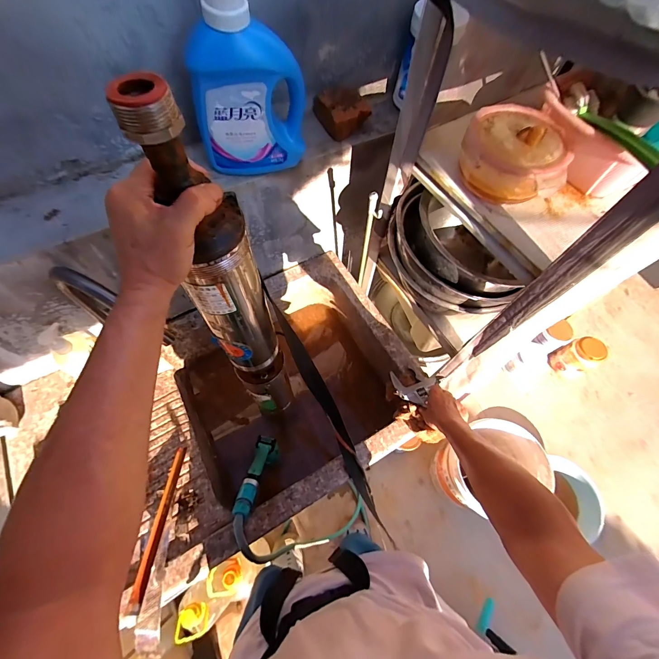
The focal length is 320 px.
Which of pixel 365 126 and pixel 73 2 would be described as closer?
pixel 73 2

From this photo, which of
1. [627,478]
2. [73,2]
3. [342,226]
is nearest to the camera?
[73,2]

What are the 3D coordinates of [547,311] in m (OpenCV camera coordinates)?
(0.854, -0.070, 1.249)

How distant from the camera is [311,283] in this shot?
887 millimetres

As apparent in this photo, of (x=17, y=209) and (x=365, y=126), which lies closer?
(x=17, y=209)

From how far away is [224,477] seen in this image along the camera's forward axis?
29.43 inches

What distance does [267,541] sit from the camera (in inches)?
43.58

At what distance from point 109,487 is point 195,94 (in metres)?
0.527

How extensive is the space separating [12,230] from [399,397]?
742 mm

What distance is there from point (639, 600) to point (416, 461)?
1.087 metres

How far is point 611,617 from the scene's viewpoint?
0.242 meters

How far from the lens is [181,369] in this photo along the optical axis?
82.5 centimetres

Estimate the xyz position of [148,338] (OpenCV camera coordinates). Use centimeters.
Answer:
(-15.1, 0.8, 26.7)

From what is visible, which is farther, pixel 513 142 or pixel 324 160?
pixel 324 160

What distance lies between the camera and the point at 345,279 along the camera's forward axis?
0.853m

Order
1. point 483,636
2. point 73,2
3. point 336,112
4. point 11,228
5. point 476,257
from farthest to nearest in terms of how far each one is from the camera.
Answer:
point 483,636 → point 476,257 → point 336,112 → point 11,228 → point 73,2

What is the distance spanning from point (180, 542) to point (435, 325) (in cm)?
65.0

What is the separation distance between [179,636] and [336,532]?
1.727 feet

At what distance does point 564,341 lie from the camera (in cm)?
140.9

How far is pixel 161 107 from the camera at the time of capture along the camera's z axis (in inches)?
8.40

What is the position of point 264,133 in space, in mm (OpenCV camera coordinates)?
(-108, -324, 527)

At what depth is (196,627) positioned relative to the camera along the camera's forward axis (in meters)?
0.823

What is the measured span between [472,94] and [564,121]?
168 mm
